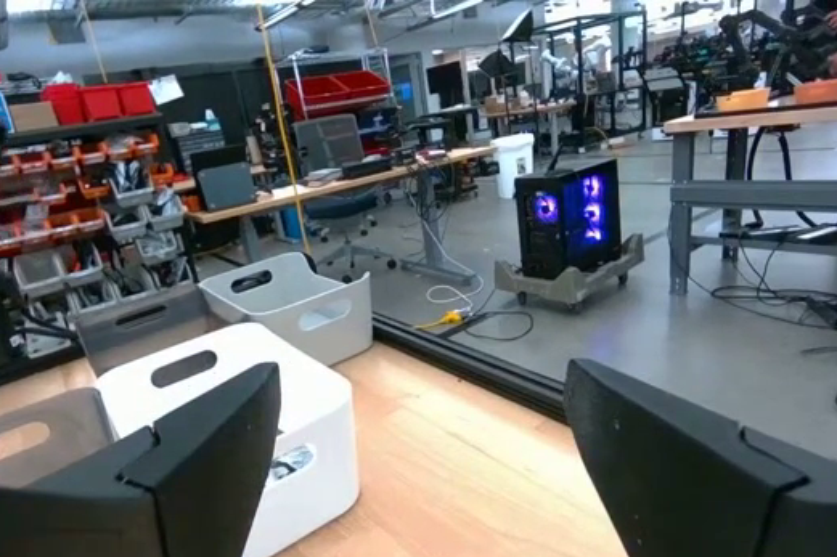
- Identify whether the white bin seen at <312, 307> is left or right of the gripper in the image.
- left
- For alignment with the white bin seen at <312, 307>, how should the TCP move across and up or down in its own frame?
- left by 7 centimetres, down by 14 centimetres
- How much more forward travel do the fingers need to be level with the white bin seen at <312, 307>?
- 37 centimetres
